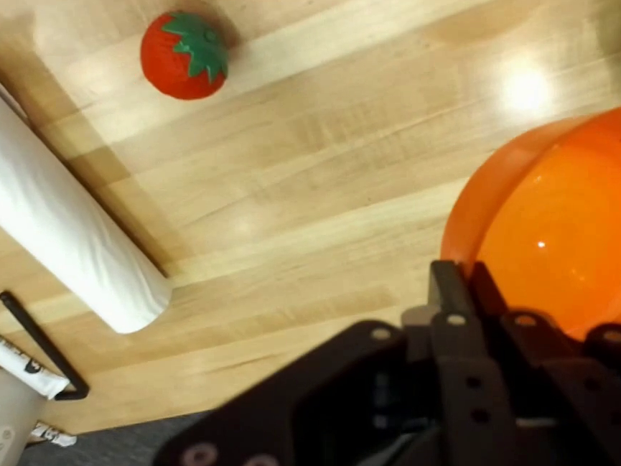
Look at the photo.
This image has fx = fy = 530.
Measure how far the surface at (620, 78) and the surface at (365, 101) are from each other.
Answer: 14.6 centimeters.
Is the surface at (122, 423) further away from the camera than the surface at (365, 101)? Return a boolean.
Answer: True
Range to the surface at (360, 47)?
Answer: 29.5 centimeters.
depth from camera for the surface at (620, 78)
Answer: 28.4 centimeters.
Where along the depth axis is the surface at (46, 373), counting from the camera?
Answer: 54.9 centimeters.
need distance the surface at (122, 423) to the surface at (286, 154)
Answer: 42.0 centimeters.
